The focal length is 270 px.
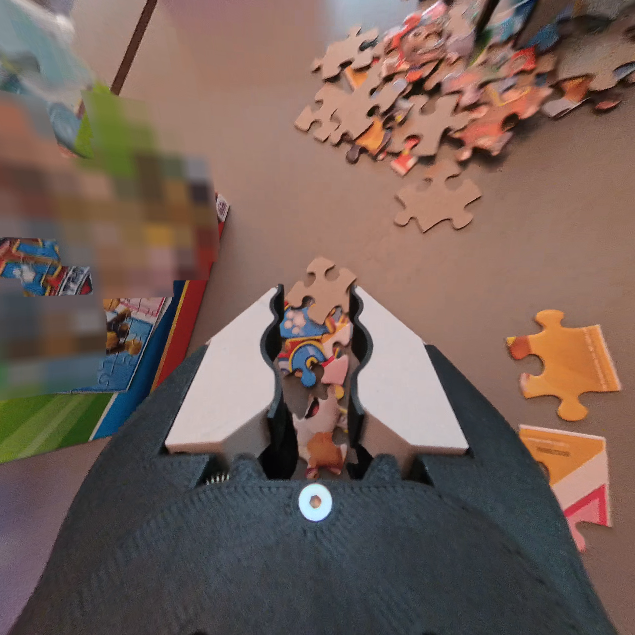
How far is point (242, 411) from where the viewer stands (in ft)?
0.23

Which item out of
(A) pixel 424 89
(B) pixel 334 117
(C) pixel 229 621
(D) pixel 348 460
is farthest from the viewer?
(B) pixel 334 117

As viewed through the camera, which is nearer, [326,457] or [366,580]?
[366,580]

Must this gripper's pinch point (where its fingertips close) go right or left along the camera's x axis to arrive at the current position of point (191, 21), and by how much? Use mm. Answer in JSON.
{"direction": "left", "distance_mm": 130}

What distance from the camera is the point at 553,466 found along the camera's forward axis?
0.13 meters

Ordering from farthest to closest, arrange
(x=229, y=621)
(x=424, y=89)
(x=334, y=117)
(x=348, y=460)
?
1. (x=334, y=117)
2. (x=424, y=89)
3. (x=348, y=460)
4. (x=229, y=621)

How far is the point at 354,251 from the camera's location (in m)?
0.18

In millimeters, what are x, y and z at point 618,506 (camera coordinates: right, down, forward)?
(136, 85, 120)

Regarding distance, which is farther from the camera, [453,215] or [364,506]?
[453,215]

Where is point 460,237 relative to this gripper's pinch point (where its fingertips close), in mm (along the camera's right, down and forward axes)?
(86, -32, 9)

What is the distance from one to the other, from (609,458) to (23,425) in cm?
27.3

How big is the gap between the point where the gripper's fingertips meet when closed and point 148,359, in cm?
12.4

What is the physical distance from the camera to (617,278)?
0.13m

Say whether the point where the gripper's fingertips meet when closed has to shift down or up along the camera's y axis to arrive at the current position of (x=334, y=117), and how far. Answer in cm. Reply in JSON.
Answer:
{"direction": "up", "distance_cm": 13.6}

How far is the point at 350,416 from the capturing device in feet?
0.27

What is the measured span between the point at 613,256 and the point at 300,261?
0.567 ft

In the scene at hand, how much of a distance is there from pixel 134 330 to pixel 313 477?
0.14 m

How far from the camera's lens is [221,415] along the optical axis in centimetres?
6.9

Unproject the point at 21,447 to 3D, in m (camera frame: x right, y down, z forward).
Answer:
(-0.140, 0.062, 0.126)

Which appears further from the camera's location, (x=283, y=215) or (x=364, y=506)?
(x=283, y=215)

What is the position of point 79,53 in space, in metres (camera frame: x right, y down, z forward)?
(-0.301, -0.334, 0.337)

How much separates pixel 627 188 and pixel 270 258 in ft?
0.68

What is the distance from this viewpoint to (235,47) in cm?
24.8

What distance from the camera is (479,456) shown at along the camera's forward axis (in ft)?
0.20

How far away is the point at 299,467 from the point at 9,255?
17.6cm

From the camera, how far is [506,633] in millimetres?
36

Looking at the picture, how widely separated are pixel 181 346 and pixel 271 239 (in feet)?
0.34
